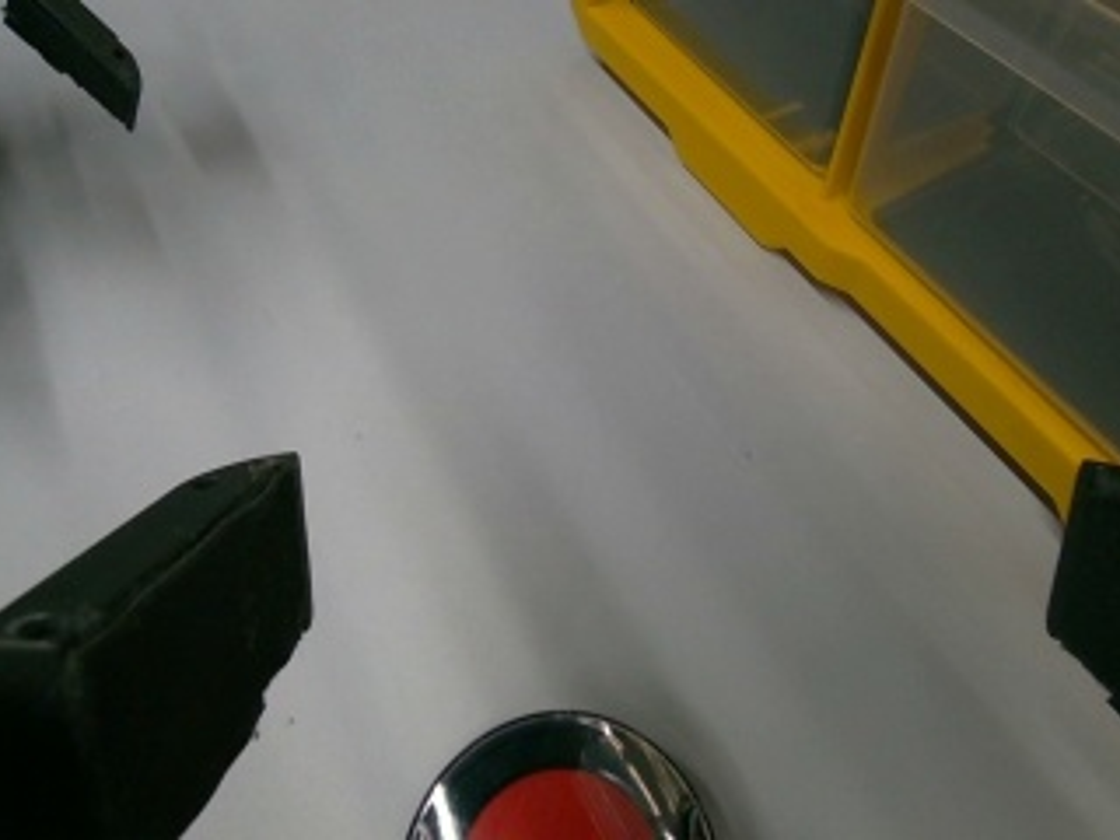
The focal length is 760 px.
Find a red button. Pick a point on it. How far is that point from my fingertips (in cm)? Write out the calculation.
Where the fingertips would meet: at (661, 464), depth ≈ 11.2 cm
Red button: at (568, 806), depth ≈ 15.2 cm
Forward = object depth - fingertip depth = 15.2 - 11.2 = 4.0 cm
Right of the fingertips ≈ -1.5 cm
Down from the fingertips ≈ 7.1 cm
Distance = √(forward² + right² + down²) = √(4.0² + (-1.5)² + 7.1²) = 8.3 cm
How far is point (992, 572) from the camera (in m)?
0.181
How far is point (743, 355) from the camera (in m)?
0.216
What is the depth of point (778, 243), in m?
0.228
